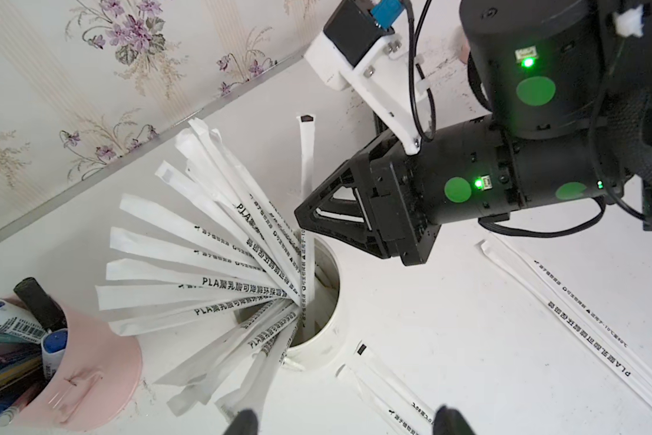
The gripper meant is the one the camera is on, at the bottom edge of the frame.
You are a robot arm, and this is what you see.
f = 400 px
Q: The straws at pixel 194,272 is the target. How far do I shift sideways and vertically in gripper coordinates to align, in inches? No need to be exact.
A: Left: 5 inches / down: 4 inches.
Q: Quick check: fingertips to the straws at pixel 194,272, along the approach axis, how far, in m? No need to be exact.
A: About 0.18 meters.
